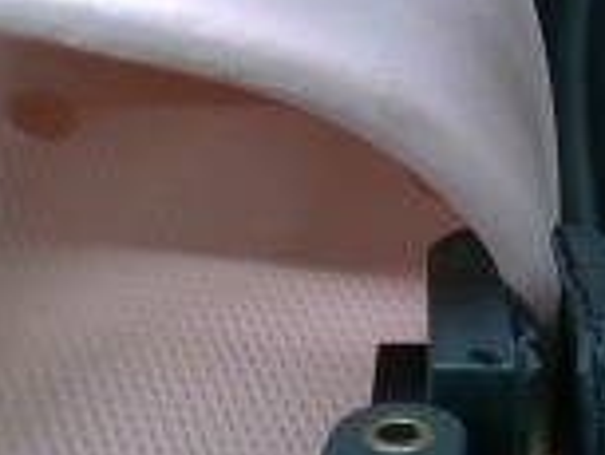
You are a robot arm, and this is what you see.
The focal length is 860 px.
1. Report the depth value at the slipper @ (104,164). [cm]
19.5 cm
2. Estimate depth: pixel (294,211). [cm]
18.7 cm
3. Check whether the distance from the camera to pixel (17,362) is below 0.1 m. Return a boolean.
false
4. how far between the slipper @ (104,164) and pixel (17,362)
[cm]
4.6 cm
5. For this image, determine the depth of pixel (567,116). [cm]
22.5 cm
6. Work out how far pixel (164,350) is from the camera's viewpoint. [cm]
17.2 cm
